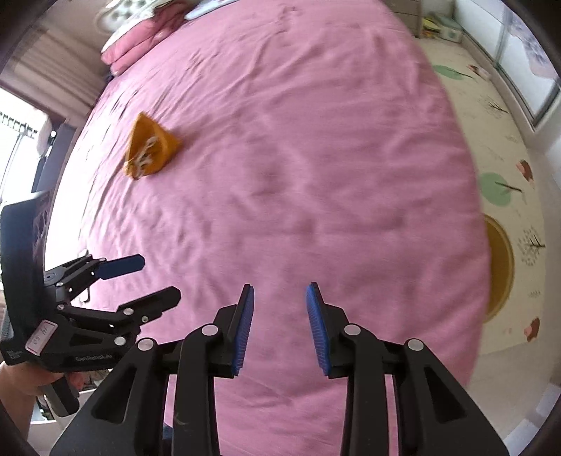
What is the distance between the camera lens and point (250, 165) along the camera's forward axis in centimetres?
29.7

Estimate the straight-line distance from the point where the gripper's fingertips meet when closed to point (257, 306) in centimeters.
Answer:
13.2

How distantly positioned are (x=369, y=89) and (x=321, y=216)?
22.8 centimetres

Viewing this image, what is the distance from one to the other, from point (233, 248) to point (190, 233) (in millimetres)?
84

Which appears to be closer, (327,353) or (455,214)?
(327,353)

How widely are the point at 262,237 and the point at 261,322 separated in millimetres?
105

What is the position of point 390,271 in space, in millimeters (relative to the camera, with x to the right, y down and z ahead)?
(121, 39, 211)

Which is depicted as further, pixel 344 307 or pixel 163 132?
pixel 163 132

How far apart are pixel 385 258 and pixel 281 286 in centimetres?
12.3

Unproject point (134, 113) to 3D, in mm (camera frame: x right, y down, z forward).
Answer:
(-496, -417, 523)

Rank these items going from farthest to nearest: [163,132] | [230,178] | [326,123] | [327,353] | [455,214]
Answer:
[163,132] → [230,178] → [326,123] → [455,214] → [327,353]

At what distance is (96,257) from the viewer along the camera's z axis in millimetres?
422

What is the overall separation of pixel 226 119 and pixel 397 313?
1.290 ft

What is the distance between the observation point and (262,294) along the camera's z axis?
25.0 cm

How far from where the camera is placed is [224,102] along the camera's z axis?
0.35 metres

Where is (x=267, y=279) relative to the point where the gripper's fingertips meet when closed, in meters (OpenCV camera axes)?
(-0.016, 0.016, 0.123)

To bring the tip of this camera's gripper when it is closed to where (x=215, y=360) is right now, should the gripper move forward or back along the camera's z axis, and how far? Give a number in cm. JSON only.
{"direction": "back", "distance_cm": 6.2}

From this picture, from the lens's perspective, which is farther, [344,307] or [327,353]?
[344,307]

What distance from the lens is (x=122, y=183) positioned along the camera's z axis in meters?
0.43

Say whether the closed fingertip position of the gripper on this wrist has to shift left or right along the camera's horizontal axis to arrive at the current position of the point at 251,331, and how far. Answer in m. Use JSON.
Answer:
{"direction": "left", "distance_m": 0.035}

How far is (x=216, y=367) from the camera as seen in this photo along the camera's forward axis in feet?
0.22

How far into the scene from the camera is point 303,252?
0.807 feet

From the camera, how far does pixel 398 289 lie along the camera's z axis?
0.669 ft

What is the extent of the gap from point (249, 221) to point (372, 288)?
0.558 feet

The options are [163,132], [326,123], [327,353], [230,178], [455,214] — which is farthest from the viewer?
[163,132]

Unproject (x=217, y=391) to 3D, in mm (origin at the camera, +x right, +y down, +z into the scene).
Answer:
(-87, 221, 238)

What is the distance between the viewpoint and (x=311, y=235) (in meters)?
0.25
